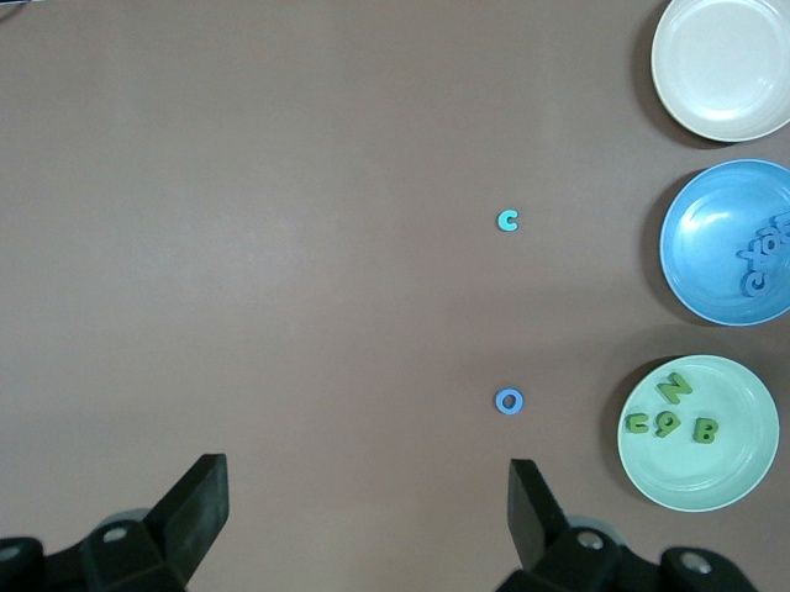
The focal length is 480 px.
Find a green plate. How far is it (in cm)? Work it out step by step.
Pixel: (698, 432)
Opposite edges: (698, 355), (698, 511)
Size in the image = 511 - 355 = 156 px
Real size ~ 19.6 cm
Depth = focal length * real size / size in the image = 480 * 19.6 / 156 = 60.3 cm
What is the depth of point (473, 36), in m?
0.57
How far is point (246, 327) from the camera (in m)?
0.60
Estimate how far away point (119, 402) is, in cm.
60.4
